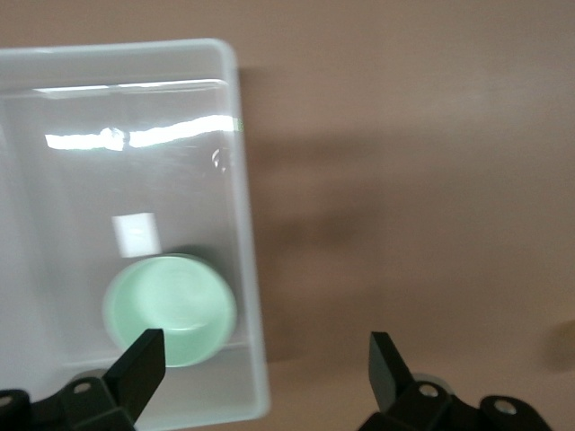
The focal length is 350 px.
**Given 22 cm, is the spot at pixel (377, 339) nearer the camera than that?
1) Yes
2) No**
1

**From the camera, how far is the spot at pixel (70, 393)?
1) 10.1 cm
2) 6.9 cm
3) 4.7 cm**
1

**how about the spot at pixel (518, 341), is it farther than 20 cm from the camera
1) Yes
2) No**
1

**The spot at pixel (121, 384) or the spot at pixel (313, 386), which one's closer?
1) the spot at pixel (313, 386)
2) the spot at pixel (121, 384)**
2

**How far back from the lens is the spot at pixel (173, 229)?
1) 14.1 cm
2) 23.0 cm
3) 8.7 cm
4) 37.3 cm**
4

